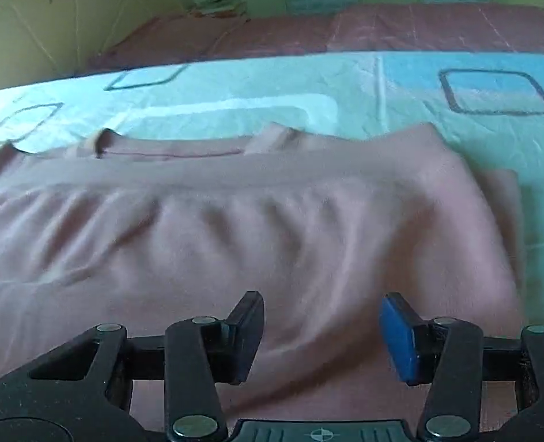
<question>How far back from the lens is point (176, 97)?</question>
<answer>~45.8 cm</answer>
<question>I want the depth gap: how far behind point (352, 295) is point (113, 34)?</question>
<answer>~142.5 cm</answer>
<question>Estimate, in the real 3D scene, the distance from point (176, 97) to point (516, 222).</question>
<answer>~36.9 cm</answer>
